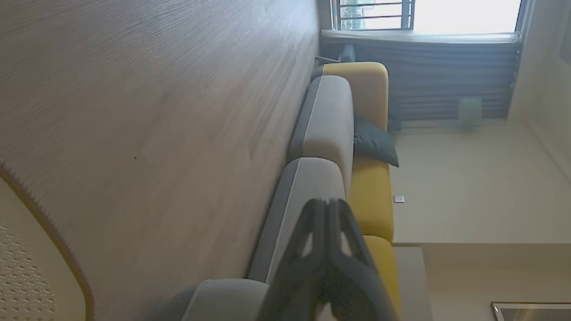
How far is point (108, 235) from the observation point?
735mm

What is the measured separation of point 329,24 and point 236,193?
2.895m

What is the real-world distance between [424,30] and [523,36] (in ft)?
3.503

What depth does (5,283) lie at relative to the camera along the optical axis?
1.541ft

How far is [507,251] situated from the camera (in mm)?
2622

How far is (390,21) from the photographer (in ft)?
13.090

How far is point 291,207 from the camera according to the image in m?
1.615

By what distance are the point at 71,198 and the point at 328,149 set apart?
1.550 metres

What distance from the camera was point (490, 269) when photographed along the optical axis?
107.49 inches

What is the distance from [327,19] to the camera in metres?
3.723

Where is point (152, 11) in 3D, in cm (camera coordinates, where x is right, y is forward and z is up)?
(-30.7, 89.3, 34.8)

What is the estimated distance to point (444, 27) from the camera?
4.045 metres

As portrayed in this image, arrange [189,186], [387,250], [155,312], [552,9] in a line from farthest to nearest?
[552,9] > [387,250] > [189,186] > [155,312]

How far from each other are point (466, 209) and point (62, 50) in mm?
2987

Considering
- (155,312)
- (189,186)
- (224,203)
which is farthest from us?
(224,203)

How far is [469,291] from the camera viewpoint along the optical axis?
2717 mm

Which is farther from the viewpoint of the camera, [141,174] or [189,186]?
[189,186]

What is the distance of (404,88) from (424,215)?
1.652m

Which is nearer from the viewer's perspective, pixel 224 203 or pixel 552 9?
pixel 224 203

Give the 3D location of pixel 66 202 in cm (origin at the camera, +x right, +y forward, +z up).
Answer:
(-35.7, 64.3, -6.9)

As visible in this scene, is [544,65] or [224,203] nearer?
[224,203]

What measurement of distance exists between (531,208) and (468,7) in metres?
2.417

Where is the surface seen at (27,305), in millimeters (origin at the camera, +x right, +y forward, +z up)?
(-313, 476, -178)
